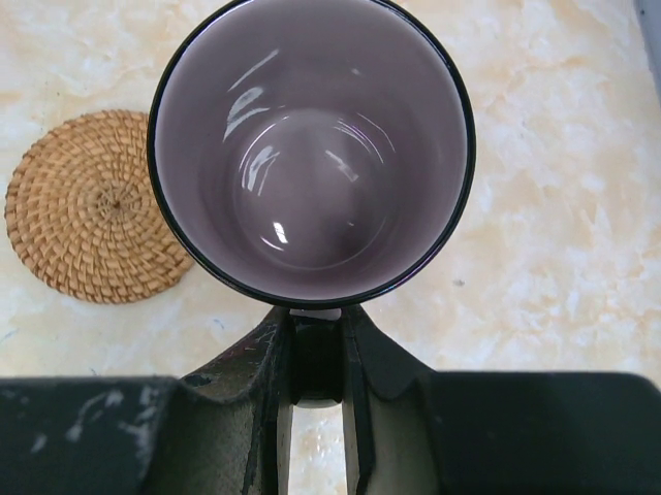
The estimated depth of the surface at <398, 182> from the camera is 140 mm.
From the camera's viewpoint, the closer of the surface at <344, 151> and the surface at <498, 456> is the surface at <498, 456>.
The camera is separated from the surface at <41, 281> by 209 mm.
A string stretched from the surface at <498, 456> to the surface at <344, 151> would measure 127 mm.
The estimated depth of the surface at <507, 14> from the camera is 271 mm.
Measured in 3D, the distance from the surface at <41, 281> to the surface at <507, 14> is 329 mm.
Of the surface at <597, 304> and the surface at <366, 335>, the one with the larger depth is the surface at <597, 304>.
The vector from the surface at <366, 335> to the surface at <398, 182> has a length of 61 mm.
